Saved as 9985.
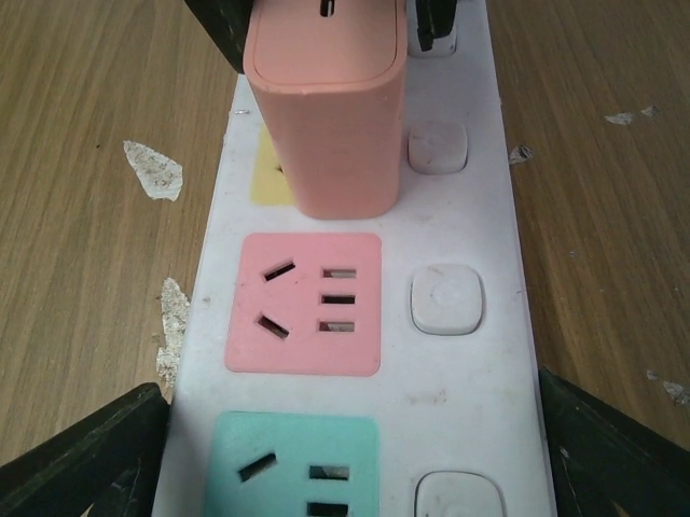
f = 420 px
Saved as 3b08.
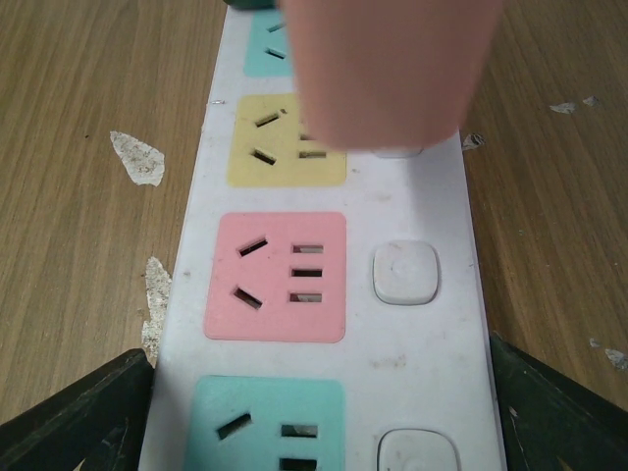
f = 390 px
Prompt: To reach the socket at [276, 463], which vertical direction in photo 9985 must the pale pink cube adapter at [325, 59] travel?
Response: Down.

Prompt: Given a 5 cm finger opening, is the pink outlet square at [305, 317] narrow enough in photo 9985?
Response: Yes.

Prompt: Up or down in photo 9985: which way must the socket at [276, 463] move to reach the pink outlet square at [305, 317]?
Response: Up.

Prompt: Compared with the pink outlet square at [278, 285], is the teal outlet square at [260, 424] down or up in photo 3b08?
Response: Down.

